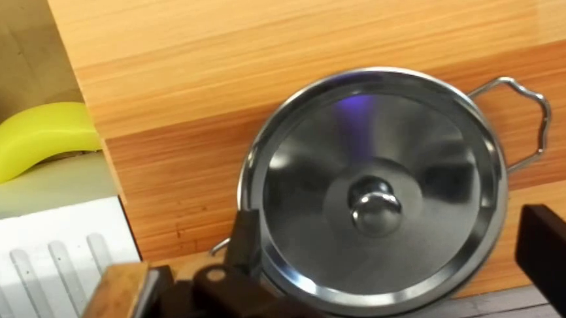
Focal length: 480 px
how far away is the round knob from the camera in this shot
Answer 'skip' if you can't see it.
around 181 millimetres
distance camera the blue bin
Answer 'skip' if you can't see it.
skip
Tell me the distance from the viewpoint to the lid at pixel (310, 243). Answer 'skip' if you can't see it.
around 192 millimetres
